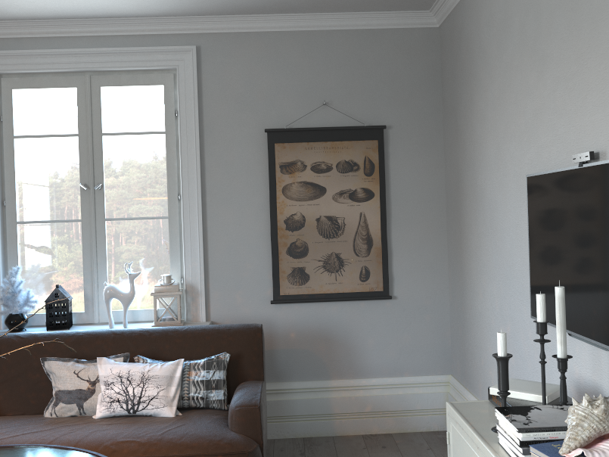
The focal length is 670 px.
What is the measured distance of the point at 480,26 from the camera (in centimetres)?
351

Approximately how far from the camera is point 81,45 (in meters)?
4.33

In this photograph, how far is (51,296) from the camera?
420cm

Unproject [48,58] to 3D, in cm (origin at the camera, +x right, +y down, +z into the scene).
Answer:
(-164, -109, 431)

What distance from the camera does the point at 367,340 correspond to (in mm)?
4420

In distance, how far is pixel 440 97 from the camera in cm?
441

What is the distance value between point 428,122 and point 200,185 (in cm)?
155

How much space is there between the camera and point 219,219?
438 centimetres

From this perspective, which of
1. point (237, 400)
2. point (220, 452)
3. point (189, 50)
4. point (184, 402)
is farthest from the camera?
point (189, 50)

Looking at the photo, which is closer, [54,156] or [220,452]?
[220,452]

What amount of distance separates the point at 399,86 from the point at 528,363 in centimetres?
211

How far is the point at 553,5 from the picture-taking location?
2573 millimetres

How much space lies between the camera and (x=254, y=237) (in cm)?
439

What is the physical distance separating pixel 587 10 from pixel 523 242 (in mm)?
1086

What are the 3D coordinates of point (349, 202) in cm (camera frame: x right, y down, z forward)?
(29, -17, 436)

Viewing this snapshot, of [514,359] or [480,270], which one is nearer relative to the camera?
[514,359]

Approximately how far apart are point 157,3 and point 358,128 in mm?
1456

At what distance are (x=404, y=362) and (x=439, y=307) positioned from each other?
43cm

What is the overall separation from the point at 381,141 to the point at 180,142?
1308mm

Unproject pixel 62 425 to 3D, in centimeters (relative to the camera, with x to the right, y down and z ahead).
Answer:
(-119, 97, 333)

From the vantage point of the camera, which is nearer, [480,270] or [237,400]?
[237,400]

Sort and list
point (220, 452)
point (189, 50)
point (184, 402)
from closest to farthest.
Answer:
1. point (220, 452)
2. point (184, 402)
3. point (189, 50)

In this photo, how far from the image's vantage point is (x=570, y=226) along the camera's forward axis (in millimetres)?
2414
